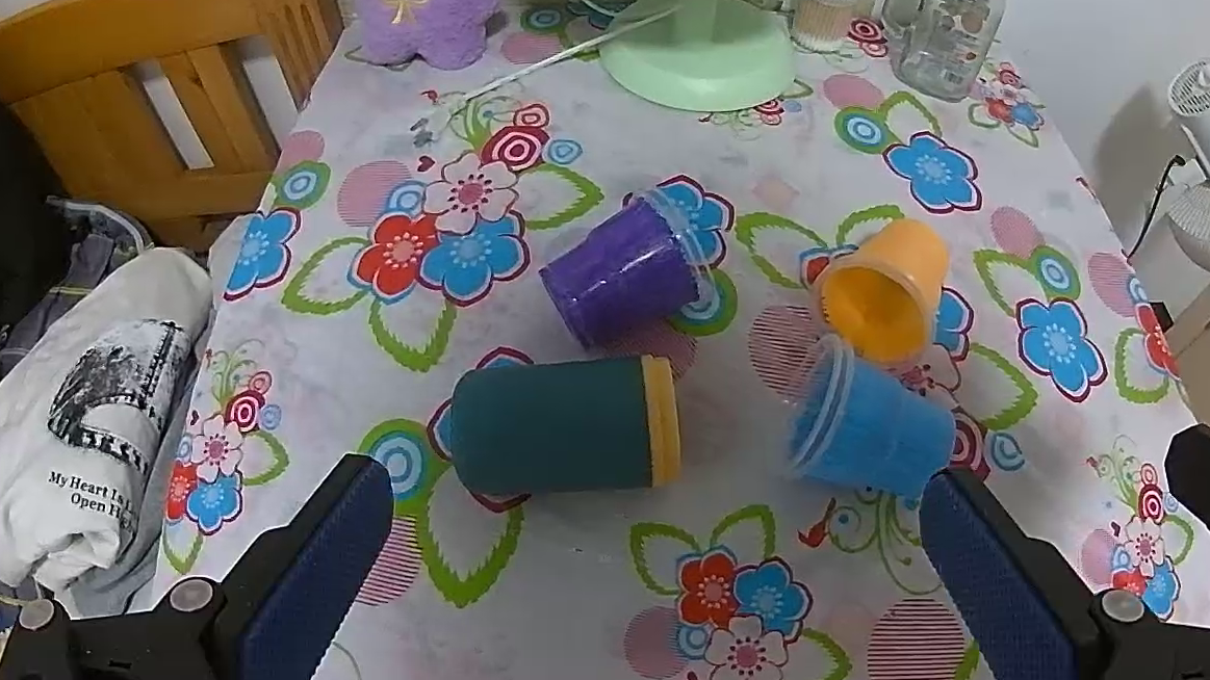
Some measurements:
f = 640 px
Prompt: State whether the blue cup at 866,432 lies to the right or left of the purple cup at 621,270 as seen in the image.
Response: right

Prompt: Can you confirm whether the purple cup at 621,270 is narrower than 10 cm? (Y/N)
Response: Y.

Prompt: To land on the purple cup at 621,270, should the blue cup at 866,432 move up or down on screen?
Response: up

